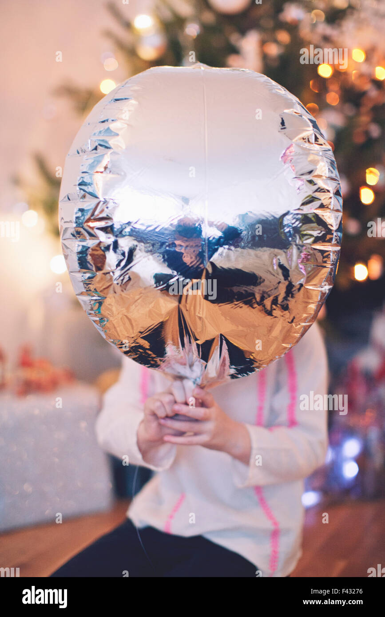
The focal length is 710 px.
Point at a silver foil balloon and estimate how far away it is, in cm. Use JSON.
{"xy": [200, 219], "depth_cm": 91.3}
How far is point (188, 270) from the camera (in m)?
0.926
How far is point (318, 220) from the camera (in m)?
0.956
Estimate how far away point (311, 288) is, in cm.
97.7
